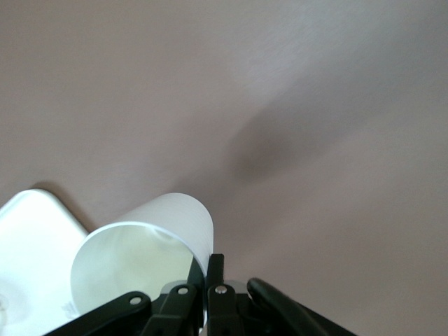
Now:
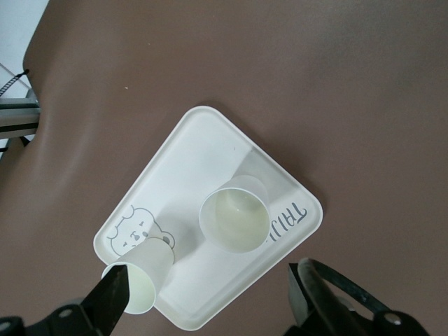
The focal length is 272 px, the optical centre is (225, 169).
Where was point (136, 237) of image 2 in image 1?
out of view
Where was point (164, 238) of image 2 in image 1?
out of view
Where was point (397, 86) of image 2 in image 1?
[215, 216]
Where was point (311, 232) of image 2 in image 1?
hidden
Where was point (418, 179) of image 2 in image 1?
hidden
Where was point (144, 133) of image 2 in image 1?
out of view
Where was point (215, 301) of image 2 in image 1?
out of view
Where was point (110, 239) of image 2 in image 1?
out of view
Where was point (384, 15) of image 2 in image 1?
[209, 153]
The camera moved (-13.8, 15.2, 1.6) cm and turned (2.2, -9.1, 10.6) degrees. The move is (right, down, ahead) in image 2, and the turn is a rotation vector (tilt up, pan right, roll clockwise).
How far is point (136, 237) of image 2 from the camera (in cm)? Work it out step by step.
Same point in image 1: out of view, so can't triangulate
Depth by eye ≈ 41.8 cm
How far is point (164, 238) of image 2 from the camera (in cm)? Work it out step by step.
Same point in image 1: out of view, so can't triangulate
Depth by eye ≈ 40.6 cm
